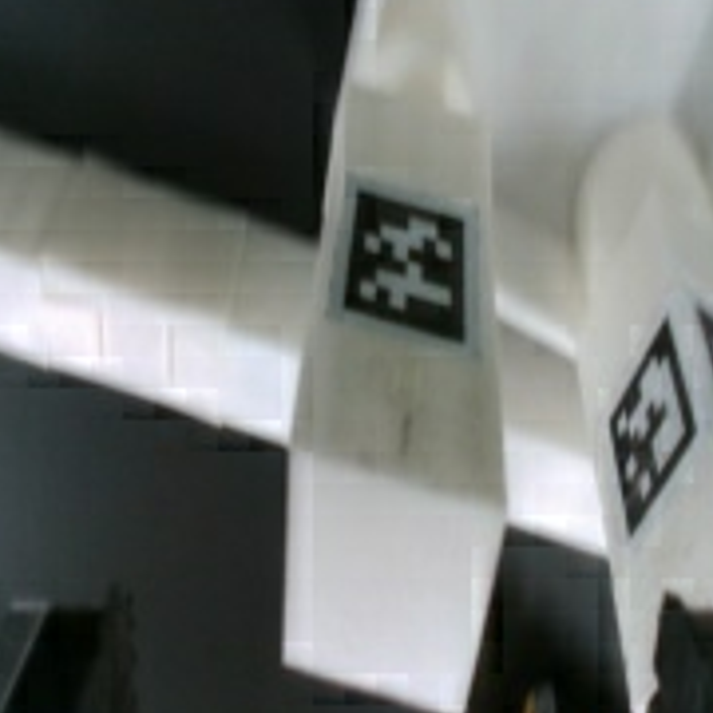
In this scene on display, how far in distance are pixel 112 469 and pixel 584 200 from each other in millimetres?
173

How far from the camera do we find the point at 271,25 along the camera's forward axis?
168mm

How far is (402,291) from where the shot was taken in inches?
3.85

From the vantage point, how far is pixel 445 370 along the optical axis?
3.59 inches

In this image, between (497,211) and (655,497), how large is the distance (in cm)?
6.5

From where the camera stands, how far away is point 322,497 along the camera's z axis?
8.3cm

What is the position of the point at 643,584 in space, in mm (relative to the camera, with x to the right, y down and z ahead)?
(52, 23, 116)

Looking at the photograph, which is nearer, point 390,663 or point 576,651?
point 390,663

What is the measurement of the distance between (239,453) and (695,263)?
15.1cm

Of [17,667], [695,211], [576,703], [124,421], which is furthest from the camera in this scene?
[576,703]

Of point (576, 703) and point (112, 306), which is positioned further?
point (576, 703)

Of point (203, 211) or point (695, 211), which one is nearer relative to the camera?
point (695, 211)

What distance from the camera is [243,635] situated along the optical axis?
26.6 centimetres

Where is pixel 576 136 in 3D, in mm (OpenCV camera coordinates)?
(60, -34, 171)

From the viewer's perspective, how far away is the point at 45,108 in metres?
0.182

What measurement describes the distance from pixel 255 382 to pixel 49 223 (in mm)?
62

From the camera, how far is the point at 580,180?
0.173 m

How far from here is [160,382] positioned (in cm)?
17.4

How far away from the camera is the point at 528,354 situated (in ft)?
0.585

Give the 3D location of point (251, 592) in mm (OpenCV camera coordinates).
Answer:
(-43, 54, 256)

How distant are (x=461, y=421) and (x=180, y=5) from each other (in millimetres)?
118

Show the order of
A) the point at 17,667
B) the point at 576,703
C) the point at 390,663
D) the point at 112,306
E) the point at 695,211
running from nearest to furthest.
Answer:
the point at 17,667 < the point at 390,663 < the point at 695,211 < the point at 112,306 < the point at 576,703

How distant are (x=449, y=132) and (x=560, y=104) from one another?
6.4 centimetres
